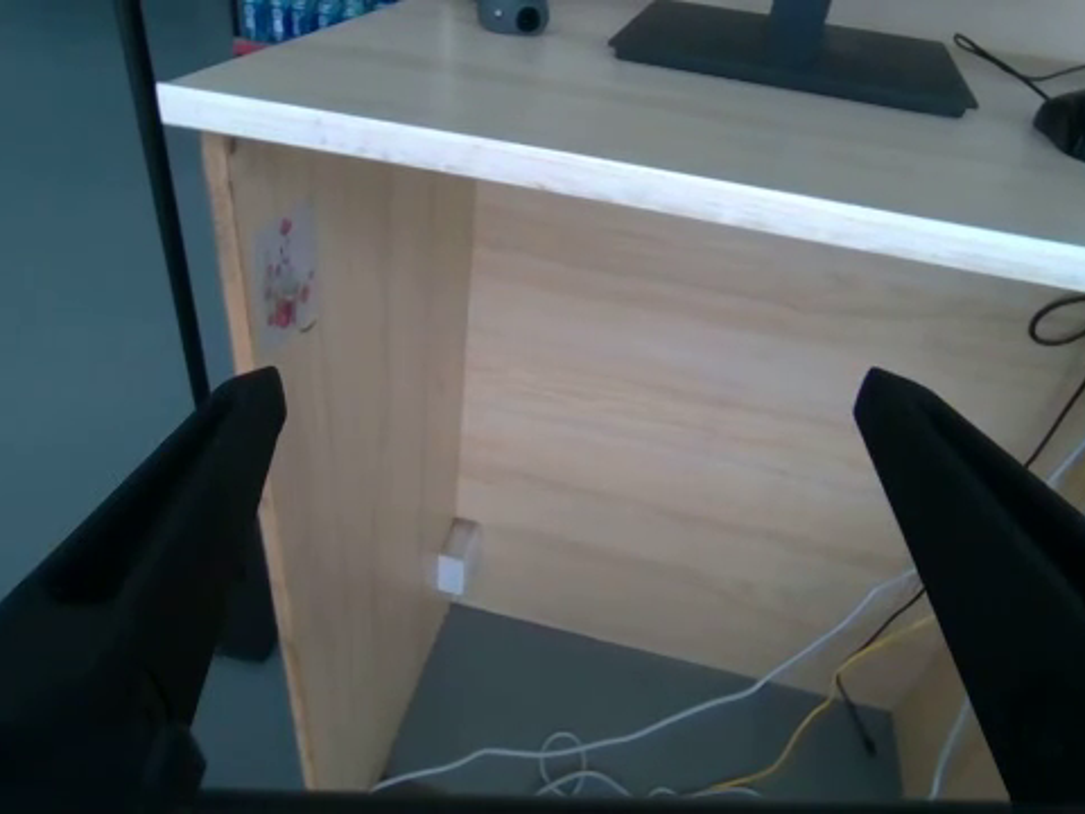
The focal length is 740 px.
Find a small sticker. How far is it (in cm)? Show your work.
Pixel: (283, 274)
Edge pixels: (283, 218), (283, 342)
Apparent span = 342 - 218 = 124 px
Real span ~ 8.4 cm
Depth = focal length * real span / apparent span = 740 * 8.4 / 124 = 50.1 cm
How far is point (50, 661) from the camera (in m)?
0.071
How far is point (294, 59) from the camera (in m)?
0.399
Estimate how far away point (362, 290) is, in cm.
58.5
